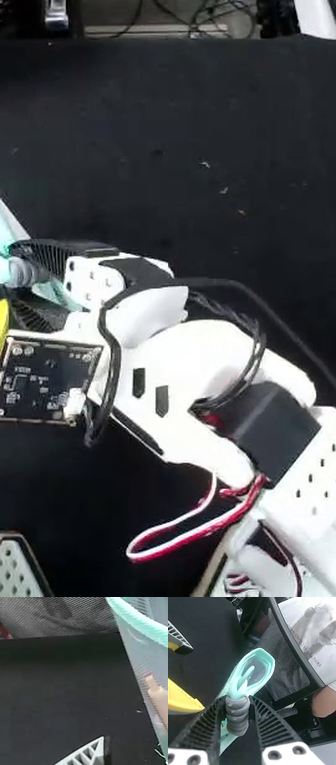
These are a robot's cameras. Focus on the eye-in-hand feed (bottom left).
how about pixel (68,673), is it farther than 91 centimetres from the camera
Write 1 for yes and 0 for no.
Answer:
0
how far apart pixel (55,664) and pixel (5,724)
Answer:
11.8 centimetres
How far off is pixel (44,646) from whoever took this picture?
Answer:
49.8 centimetres
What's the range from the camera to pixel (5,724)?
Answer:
38.5 centimetres
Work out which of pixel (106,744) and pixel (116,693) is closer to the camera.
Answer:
pixel (106,744)
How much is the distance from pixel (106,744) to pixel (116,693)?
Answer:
28.3 centimetres
